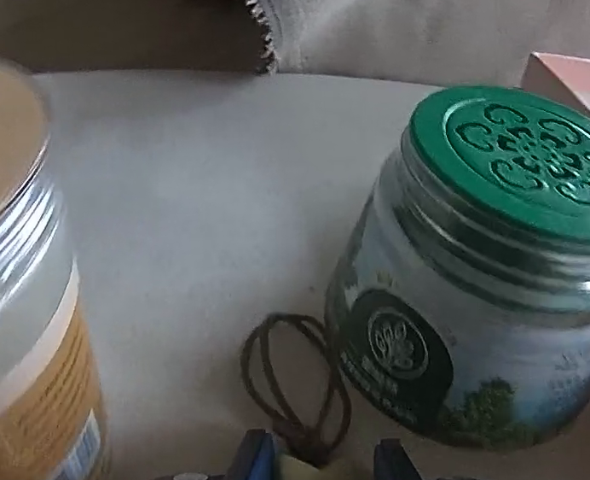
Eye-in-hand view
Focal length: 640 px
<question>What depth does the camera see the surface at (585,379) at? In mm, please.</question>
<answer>148 millimeters</answer>
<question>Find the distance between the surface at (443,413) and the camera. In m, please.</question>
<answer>0.151 meters</answer>
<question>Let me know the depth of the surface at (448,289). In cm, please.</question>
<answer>13.7 centimeters</answer>
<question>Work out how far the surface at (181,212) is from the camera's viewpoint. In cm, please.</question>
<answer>24.0 centimeters</answer>
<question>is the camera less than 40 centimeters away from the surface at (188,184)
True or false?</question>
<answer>true</answer>
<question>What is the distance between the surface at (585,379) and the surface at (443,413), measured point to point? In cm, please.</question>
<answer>3.8 centimeters</answer>
